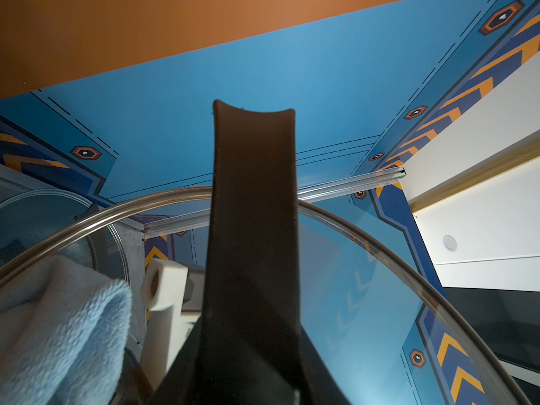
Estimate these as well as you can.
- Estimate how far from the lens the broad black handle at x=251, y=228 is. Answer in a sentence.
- The camera is separated from the broad black handle at x=251, y=228 by 8.0cm.
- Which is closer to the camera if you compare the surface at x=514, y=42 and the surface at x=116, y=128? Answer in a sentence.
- In this photo, of the surface at x=514, y=42 and the surface at x=116, y=128, the one closer to the camera is the surface at x=116, y=128.
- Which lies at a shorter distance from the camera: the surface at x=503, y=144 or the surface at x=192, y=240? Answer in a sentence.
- Weighing the surface at x=503, y=144 against the surface at x=192, y=240 for camera distance, the nearer is the surface at x=192, y=240.
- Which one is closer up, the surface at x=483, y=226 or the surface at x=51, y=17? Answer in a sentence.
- Measured from the camera, the closer of the surface at x=483, y=226 and the surface at x=51, y=17 is the surface at x=51, y=17.
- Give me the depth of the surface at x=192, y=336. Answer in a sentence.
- From the lens, the surface at x=192, y=336 is about 7.8cm away.
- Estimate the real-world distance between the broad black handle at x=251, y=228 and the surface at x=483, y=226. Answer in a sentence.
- The surface at x=483, y=226 lies at a distance from the broad black handle at x=251, y=228 of about 257.3cm.
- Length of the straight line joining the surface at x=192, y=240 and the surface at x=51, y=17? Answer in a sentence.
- The Euclidean distance from the surface at x=192, y=240 to the surface at x=51, y=17 measures 69.3cm.
